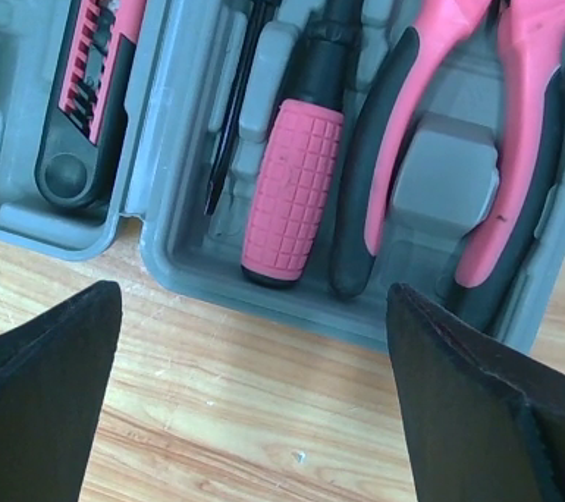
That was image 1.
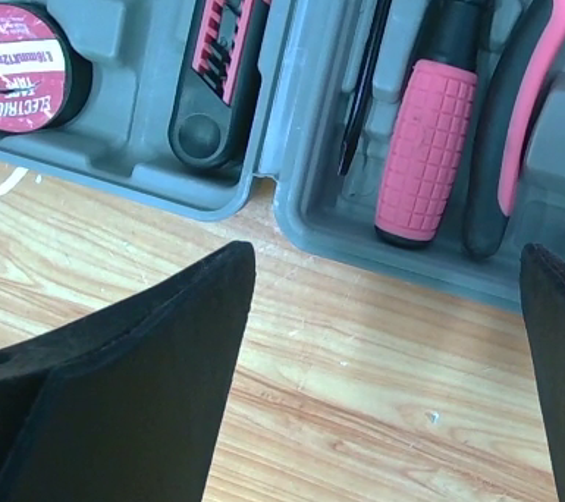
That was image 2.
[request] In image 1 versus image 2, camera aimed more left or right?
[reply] right
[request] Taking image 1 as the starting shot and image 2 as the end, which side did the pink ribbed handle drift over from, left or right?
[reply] left
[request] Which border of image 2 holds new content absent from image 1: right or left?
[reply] left
